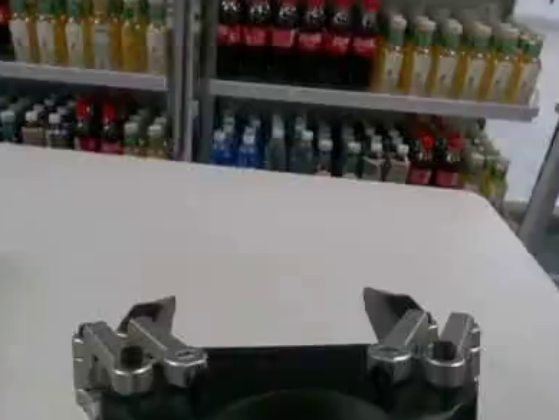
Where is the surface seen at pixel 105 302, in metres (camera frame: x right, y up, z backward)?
(-0.135, -0.071, -0.363)

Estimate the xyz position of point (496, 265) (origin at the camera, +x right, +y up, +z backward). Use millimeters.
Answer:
(212, -54, -472)

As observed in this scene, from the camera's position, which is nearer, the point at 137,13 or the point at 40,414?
the point at 40,414

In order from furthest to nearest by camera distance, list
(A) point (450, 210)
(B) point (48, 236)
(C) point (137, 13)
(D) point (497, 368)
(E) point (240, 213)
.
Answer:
(C) point (137, 13), (A) point (450, 210), (E) point (240, 213), (B) point (48, 236), (D) point (497, 368)

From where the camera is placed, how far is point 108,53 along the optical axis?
1.238 meters

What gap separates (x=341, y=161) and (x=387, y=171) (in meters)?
0.136

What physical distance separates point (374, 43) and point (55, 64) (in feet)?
2.781

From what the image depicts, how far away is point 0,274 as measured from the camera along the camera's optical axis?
378 mm

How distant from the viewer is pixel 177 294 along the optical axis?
15.09 inches

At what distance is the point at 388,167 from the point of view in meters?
1.382

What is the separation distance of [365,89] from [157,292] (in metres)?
1.039

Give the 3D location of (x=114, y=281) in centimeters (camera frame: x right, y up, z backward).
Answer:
(-13.6, -5.8, -38.7)

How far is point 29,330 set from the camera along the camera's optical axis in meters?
0.329

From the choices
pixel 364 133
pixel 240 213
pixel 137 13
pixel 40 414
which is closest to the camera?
pixel 40 414

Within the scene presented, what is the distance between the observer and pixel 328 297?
40.1 cm

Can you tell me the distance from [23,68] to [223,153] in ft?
1.873

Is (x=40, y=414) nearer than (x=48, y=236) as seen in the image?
Yes

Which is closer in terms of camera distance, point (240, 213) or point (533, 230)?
point (240, 213)

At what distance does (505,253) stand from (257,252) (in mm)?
255

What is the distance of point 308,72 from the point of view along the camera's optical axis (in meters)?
1.278

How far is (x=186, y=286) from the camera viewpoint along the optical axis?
1.286ft

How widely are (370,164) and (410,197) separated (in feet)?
2.582

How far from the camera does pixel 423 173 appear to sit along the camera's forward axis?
1358 mm
